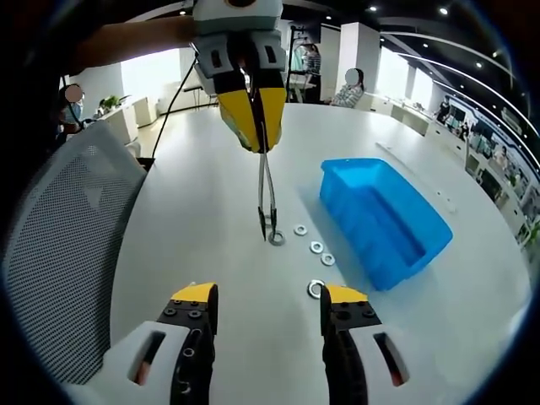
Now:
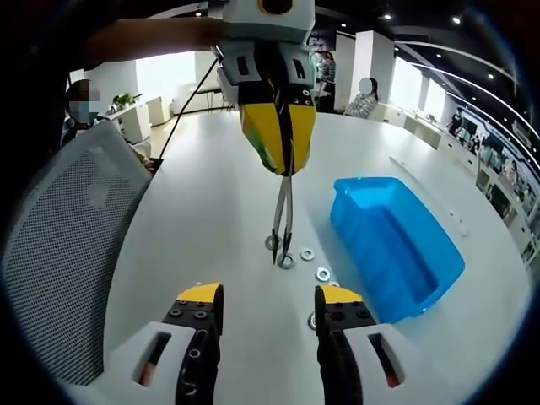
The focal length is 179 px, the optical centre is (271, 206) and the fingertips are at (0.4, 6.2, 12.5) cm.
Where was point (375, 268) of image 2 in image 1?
[365, 240]
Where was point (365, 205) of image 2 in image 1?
[353, 184]
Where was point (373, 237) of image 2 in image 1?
[362, 213]
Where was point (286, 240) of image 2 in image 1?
[272, 217]
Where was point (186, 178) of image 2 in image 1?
[176, 176]
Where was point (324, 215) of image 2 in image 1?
[314, 195]
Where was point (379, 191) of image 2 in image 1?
[365, 172]
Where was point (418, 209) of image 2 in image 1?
[403, 187]
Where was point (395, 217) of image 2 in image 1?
[382, 195]
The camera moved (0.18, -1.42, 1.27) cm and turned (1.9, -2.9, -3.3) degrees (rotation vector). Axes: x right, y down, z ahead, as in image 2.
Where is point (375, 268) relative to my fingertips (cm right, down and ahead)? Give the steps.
In image 1: (365, 240)
Lens distortion: too large to triangulate
Estimated depth ≈ 13.4 cm
Right of the camera ≈ 9.4 cm
Down from the camera ≈ 5.6 cm
From the fingertips = (right, down, depth) - fingertips = (9.4, 5.6, 13.4) - (0.4, 6.2, 12.5) = (9.0, -0.6, 0.9) cm
Between the fingers? no
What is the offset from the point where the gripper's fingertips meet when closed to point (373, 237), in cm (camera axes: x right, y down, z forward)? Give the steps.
In image 1: (362, 213)
Lens distortion: too large to triangulate
Estimated depth ≈ 13.7 cm
Right of the camera ≈ 9.0 cm
Down from the camera ≈ 2.8 cm
From the fingertips = (right, down, depth) - fingertips = (9.0, 2.8, 13.7) - (0.4, 6.2, 12.5) = (8.6, -3.4, 1.2) cm
Between the fingers? no
